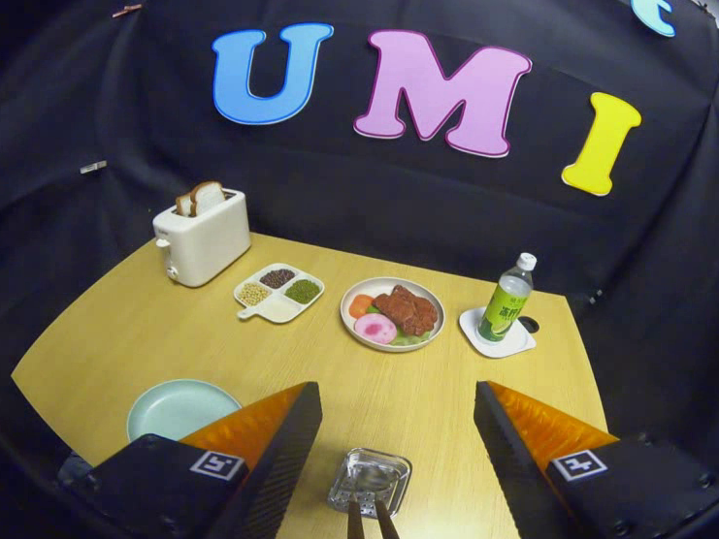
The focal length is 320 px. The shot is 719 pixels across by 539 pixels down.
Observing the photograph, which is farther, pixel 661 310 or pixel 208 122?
pixel 208 122

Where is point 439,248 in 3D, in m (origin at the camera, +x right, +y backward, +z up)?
(0.206, -0.810, 0.063)

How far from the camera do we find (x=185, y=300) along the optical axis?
0.617m

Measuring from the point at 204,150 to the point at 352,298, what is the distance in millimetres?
668

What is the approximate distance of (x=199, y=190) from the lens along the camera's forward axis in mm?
626

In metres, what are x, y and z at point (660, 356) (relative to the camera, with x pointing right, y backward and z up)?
(0.784, -0.527, -0.277)

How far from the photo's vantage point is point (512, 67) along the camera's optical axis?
1.578 feet

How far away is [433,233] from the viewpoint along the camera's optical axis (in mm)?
787

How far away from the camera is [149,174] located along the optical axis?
0.917 meters

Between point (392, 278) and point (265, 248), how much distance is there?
366 mm

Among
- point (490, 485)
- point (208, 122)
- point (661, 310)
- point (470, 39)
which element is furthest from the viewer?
point (208, 122)

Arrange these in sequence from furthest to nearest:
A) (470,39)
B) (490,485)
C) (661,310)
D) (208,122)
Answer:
1. (208,122)
2. (661,310)
3. (470,39)
4. (490,485)

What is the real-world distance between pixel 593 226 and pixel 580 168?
18.8cm

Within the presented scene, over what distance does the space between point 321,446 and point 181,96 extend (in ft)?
3.403

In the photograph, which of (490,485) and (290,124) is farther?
(290,124)

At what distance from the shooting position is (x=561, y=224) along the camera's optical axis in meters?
0.677

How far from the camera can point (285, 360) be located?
1.676 feet

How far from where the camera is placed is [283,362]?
50.7cm

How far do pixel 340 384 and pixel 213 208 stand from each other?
49.7cm

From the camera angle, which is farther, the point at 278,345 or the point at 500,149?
the point at 500,149

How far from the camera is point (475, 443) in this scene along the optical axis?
371mm

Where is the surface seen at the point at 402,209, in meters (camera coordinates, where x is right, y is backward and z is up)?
(0.103, -0.769, 0.170)

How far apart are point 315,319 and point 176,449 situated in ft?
1.759
